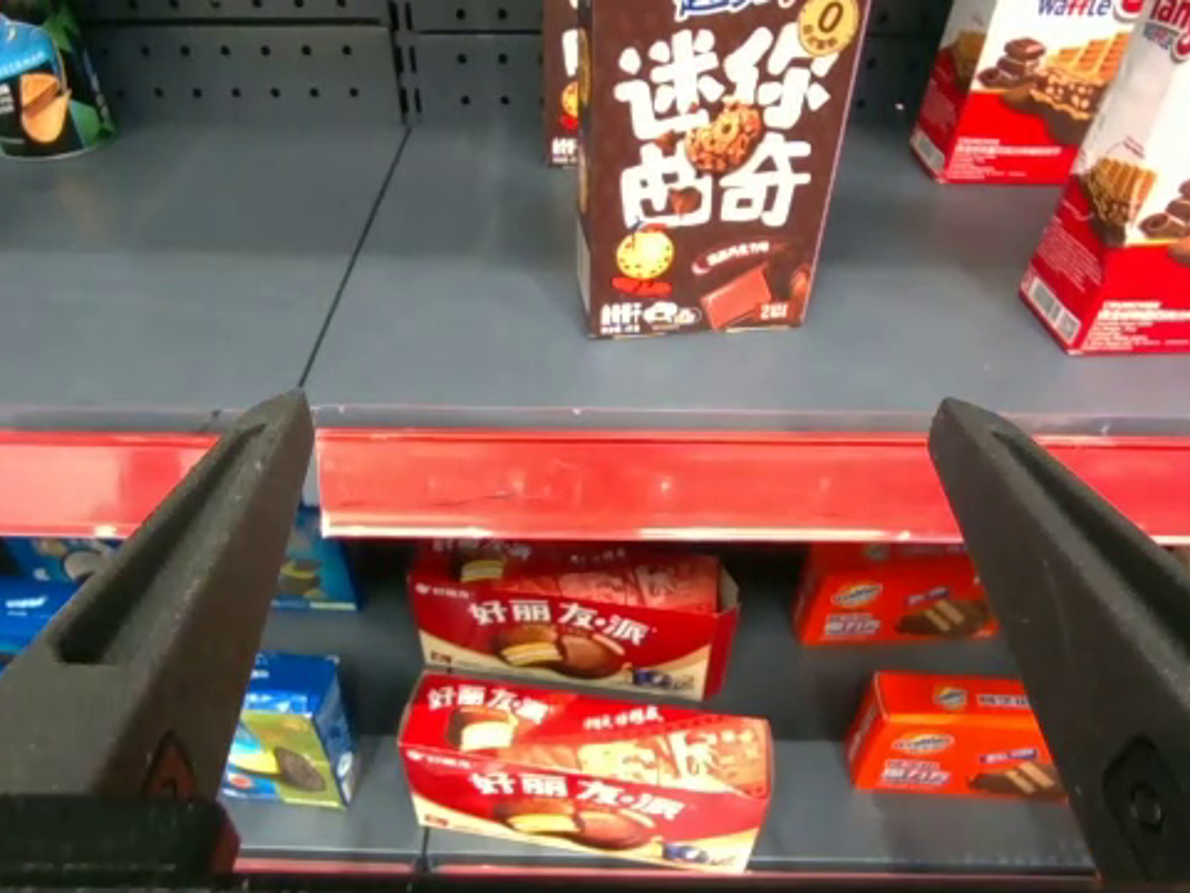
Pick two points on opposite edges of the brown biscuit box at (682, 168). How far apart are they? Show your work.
True size ≈ 9.1 cm
Endpoints: (581, 168), (834, 168)
Size in the image = 834 - 581 = 253 px
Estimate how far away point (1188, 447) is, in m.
0.277
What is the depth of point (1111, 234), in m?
0.287
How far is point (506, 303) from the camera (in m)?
0.342
